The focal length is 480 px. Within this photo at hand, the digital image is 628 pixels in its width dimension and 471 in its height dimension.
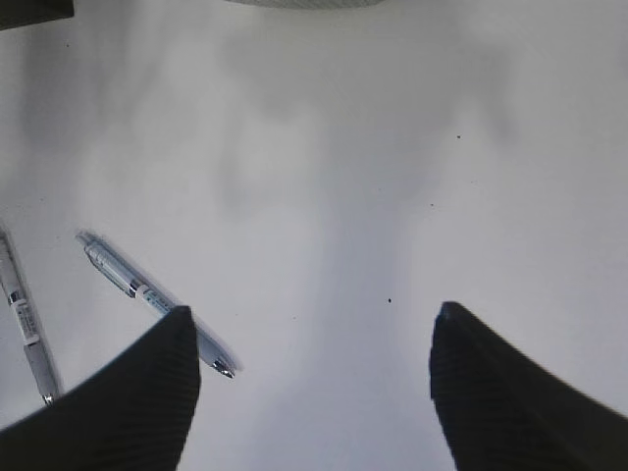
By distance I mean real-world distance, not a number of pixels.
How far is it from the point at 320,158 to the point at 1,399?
0.327 metres

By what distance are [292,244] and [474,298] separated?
11.6cm

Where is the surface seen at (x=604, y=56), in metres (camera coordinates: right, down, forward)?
(0.153, -0.085, 0.257)

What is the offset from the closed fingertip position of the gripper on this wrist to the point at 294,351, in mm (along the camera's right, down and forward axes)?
(-13, 64, 199)

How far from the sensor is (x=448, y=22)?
27.6cm

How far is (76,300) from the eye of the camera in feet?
1.184

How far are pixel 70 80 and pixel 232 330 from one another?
8.25 inches

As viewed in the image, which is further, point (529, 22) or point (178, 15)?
point (178, 15)

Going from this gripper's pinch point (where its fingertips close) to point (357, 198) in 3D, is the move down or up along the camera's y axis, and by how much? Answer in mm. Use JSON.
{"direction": "up", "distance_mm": 37}

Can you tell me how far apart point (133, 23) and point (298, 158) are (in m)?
0.146

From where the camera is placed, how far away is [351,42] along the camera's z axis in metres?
0.291

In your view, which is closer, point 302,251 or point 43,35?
point 302,251

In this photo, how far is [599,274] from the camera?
10.60 inches

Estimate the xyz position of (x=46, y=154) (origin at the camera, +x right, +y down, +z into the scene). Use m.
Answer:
(-0.197, -0.045, 0.354)

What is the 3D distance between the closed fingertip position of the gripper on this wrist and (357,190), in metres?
0.184

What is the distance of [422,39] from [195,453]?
318mm

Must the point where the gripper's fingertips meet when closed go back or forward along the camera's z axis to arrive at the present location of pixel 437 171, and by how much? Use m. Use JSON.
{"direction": "forward", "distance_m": 0.164}

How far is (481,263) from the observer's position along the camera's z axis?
0.933 ft

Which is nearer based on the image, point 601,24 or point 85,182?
point 601,24

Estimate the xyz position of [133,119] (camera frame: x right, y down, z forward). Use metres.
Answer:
(-0.125, -0.067, 0.334)

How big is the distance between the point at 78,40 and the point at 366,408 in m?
0.318

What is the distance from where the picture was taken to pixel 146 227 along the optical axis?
33.9cm

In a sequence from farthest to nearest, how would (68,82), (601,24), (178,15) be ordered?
(68,82), (178,15), (601,24)

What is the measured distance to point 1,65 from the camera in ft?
1.171

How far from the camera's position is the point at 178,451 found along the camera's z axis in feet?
0.344

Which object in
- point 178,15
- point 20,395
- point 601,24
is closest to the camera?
point 601,24

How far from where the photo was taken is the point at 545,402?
0.248ft
